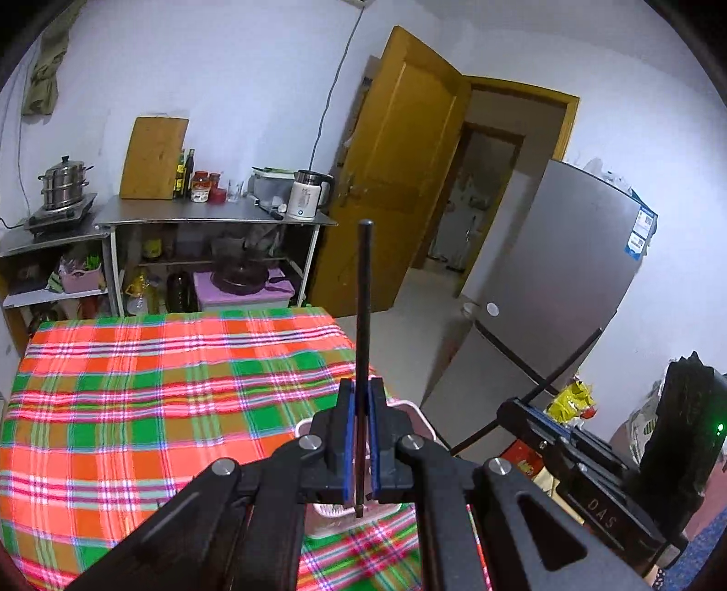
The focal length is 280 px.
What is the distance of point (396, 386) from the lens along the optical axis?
61.21 inches

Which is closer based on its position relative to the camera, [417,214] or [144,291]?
[144,291]

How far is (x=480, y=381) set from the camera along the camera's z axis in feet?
3.626

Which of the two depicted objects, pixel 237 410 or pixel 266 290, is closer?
pixel 237 410

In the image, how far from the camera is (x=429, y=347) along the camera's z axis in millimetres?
2025

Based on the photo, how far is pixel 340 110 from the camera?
1.501 m

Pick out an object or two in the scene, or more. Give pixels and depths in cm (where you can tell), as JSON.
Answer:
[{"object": "red-green plaid cloth", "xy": [157, 388], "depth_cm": 33.4}, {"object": "pink slotted utensil basket", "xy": [412, 411]}, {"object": "thin black chopstick", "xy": [363, 319]}, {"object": "grey fridge", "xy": [560, 283], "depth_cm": 83.5}, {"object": "yellow door", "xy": [400, 173], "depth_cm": 161.4}]

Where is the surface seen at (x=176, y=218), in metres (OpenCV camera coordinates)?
(-0.748, -0.323, 0.926)

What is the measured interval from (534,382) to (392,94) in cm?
156.0

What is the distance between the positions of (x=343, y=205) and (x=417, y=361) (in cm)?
109.3

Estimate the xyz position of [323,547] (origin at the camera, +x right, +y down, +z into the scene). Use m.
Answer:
(-0.046, 0.298, 0.233)

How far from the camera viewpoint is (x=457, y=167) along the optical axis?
304.5 centimetres

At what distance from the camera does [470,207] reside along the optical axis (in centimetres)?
360.6

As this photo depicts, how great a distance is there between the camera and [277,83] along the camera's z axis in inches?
46.95

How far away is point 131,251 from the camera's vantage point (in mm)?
1054

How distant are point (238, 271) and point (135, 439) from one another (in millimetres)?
1184

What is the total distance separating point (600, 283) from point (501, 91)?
1480 millimetres

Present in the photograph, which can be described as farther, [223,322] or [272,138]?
[272,138]
